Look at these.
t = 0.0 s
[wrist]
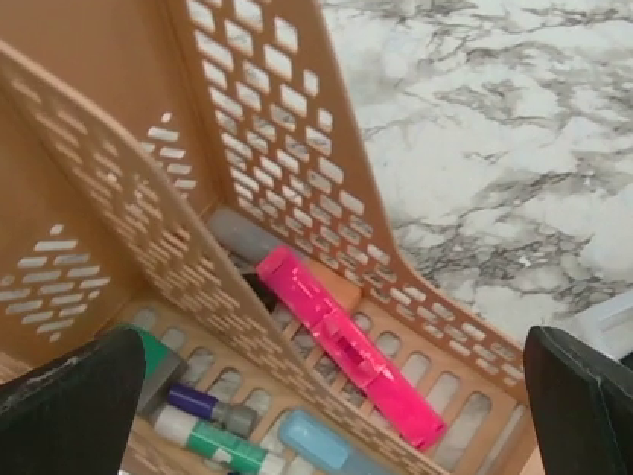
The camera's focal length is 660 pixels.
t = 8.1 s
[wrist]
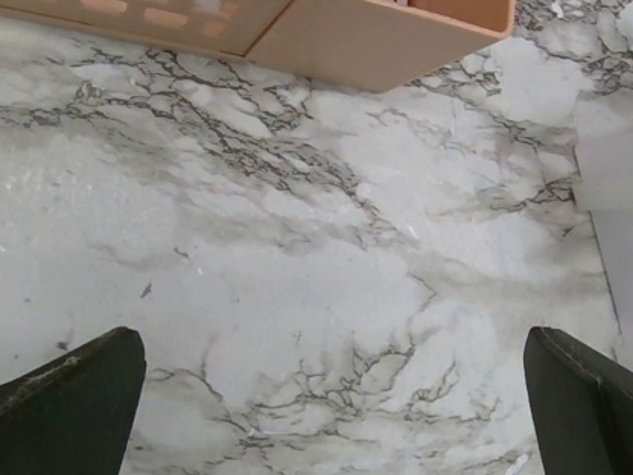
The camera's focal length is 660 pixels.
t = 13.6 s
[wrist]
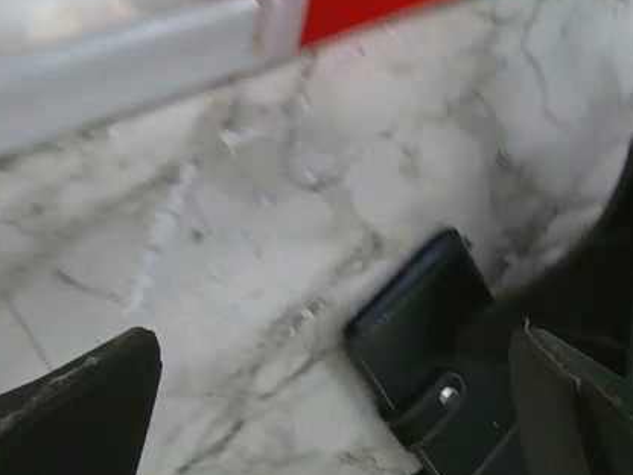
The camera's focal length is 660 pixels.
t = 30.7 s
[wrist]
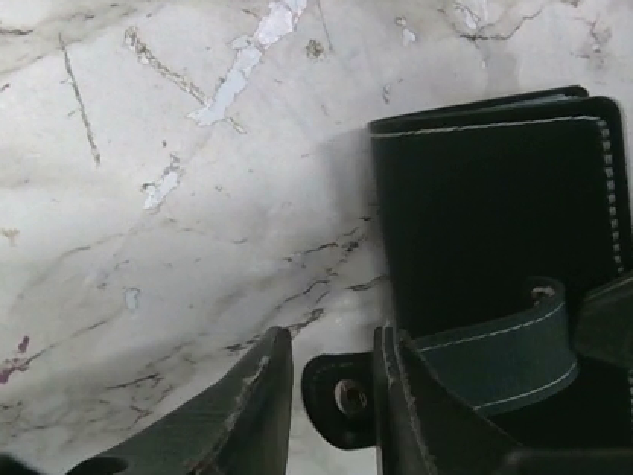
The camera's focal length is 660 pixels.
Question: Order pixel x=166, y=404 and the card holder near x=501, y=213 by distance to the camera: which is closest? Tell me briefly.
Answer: The card holder near x=501, y=213 is in front.

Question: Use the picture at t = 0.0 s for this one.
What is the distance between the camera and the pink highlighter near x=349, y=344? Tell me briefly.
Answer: Roughly 0.417m.

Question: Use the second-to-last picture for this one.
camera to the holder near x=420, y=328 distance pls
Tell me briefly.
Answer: Roughly 0.289m from the viewpoint.

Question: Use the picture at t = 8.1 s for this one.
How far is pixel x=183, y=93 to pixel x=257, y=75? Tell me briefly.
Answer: The distance is about 0.032m.

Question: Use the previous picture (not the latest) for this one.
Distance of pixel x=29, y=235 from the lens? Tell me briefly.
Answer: It's 0.218m away.

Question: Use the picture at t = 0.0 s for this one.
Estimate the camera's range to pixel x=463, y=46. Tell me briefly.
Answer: 0.541m from the camera.

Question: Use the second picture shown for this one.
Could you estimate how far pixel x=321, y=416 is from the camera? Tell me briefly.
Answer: It's 0.284m away.

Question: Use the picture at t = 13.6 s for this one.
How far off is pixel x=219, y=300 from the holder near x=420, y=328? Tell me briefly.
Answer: About 0.092m.

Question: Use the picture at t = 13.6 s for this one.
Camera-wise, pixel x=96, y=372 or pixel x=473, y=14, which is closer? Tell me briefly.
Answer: Pixel x=96, y=372 is nearer the lens.

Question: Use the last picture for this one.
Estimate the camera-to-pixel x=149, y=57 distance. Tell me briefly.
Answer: Estimated at 0.174m.

